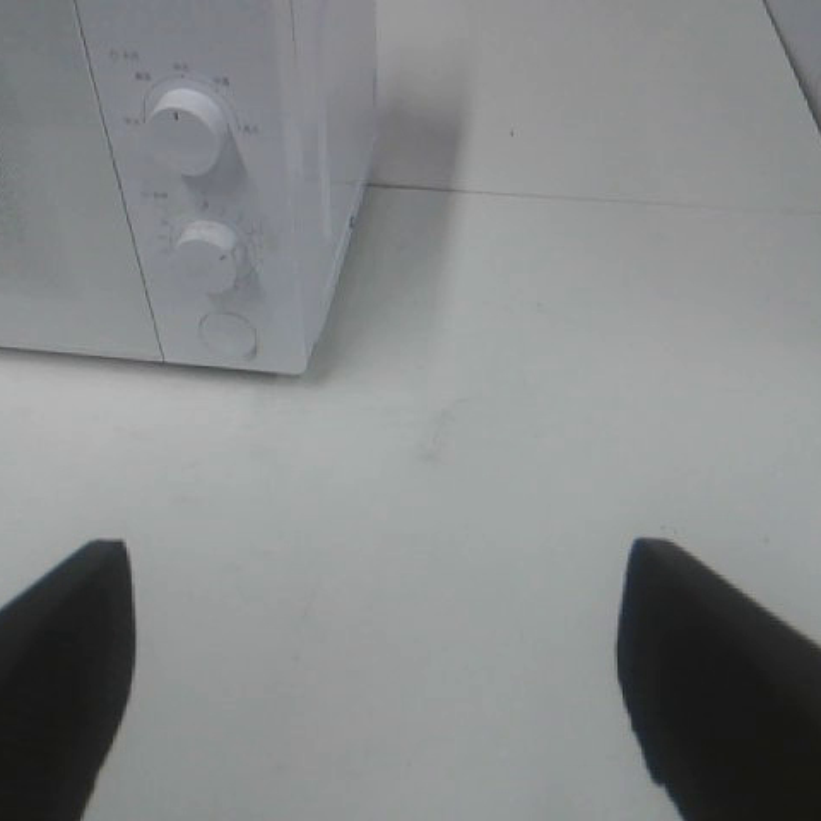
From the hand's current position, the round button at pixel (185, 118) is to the left.
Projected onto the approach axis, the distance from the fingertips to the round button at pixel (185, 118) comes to 32.0 cm.
